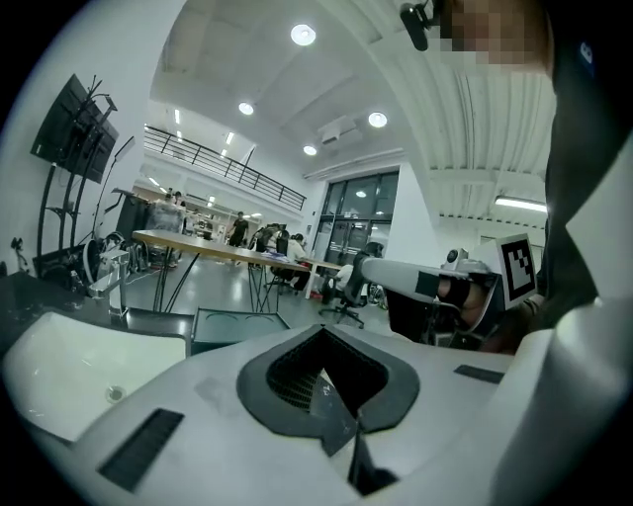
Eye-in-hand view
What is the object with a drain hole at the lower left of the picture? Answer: A white sink basin
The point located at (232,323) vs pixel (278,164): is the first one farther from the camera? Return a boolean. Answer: False
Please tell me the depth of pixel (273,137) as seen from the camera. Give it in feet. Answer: From where the picture was taken, pixel (273,137) is about 17.1 feet away.
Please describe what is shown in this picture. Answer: A wide-angle view from a gripper device shows a bright, high-ceilinged indoor workspace with people in the background, furniture, a white basin at the lower left, and a person standing close by on the right.
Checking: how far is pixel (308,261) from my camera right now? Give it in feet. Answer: The depth of pixel (308,261) is 8.7 feet.
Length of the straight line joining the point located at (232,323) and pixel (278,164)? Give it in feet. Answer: A string stretched from the point located at (232,323) to pixel (278,164) would measure 23.6 feet.
